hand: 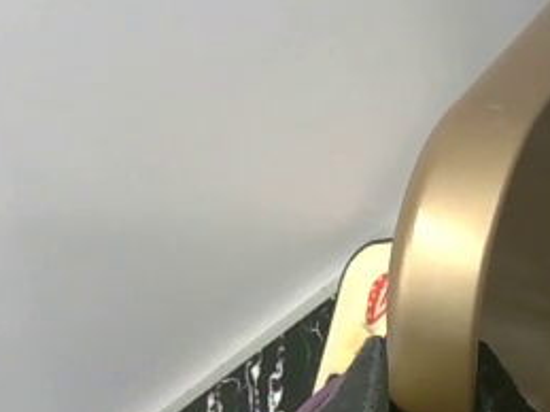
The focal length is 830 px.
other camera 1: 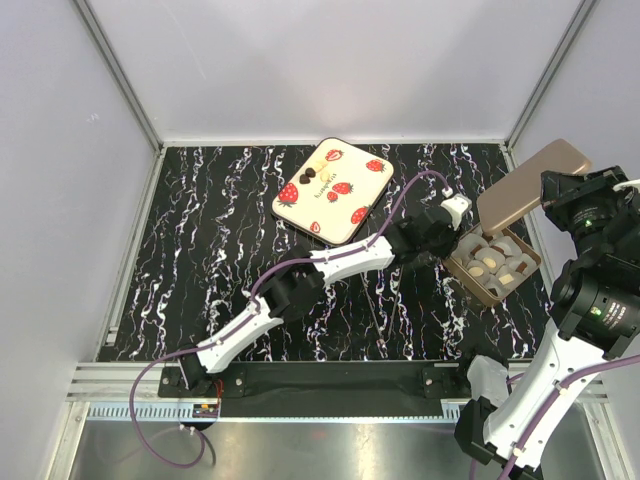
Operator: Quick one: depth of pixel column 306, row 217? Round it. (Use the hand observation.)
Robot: 0.91 metres
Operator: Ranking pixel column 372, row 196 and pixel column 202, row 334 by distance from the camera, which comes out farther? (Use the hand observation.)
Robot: pixel column 202, row 334
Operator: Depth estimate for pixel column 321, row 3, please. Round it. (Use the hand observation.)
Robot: 0.73 metres
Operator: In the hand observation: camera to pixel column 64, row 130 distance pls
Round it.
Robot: 0.81 metres
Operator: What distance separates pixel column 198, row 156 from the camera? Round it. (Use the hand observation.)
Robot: 0.84 metres
